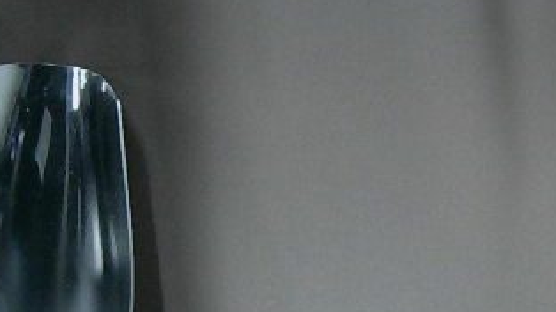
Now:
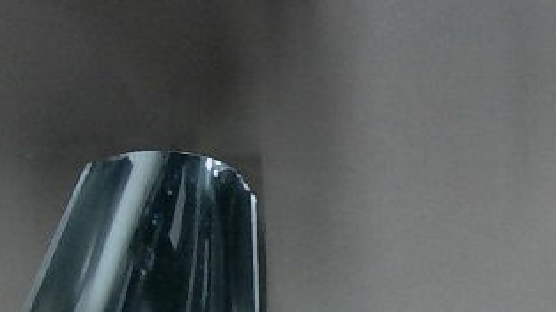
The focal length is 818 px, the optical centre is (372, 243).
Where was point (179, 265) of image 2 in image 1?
[51, 179]
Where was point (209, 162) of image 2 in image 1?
[75, 73]
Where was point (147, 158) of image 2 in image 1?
[8, 72]
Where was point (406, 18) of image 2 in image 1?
out of view
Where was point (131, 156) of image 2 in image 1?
out of view
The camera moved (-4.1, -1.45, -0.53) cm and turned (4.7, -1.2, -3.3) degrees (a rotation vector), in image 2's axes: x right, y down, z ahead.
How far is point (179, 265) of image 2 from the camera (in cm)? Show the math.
In image 1: (51, 179)
Lens distortion: small
With the camera's turn undone = (51, 179) rotated by (-4.7, 1.2, 3.3) degrees = (74, 229)
Shift in x = 74 - 179 = -105 px
Pixels from centre = 74 - 372 = -298 px
Depth = (focal length * move right - pixels from centre * move ahead) / shift = (818 * (-4.1) - (-298) * (-0.53)) / (-105) = (-3353.8 - 157.94) / (-105) = -3511.74 / (-105) = 33.4 cm
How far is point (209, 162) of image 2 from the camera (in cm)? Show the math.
In image 1: (75, 73)
Lens distortion: small
With the camera's turn undone = (75, 73) rotated by (-4.7, 1.2, 3.3) degrees = (106, 127)
Shift in x = 106 - 209 = -103 px
Pixels from centre = 106 - 372 = -266 px
Depth = (focal length * move right - pixels from centre * move ahead) / shift = (818 * (-4.1) - (-266) * (-0.53)) / (-103) = (-3353.8 - 140.98) / (-103) = -3494.78 / (-103) = 33.9 cm
